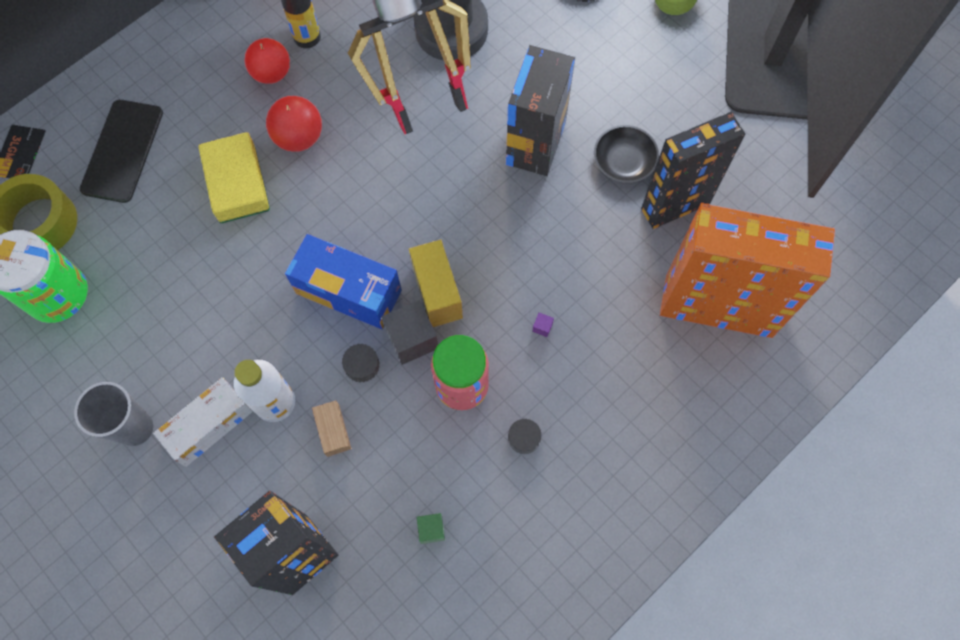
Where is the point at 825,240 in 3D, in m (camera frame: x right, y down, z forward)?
(0.390, -0.090, 1.020)

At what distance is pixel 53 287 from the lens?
115.6 cm

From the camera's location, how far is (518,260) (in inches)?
49.36

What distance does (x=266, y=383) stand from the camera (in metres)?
1.077

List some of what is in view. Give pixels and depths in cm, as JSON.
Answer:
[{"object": "cube", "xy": [430, 528], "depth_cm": 110.4}]

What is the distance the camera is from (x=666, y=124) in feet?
4.340

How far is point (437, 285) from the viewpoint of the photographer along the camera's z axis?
3.844 feet

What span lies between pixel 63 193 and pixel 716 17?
3.257ft

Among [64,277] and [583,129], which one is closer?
[64,277]

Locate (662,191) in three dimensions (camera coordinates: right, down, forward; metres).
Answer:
(0.237, -0.167, 1.176)

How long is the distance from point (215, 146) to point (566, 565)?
2.448 ft

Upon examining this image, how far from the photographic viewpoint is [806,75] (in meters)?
1.337

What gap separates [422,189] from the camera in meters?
1.292

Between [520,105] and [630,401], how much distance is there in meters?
0.409

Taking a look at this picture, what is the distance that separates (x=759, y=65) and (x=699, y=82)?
0.092 metres

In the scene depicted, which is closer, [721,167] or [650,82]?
[721,167]

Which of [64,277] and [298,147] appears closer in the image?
[64,277]

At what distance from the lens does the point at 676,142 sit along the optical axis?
3.595 feet
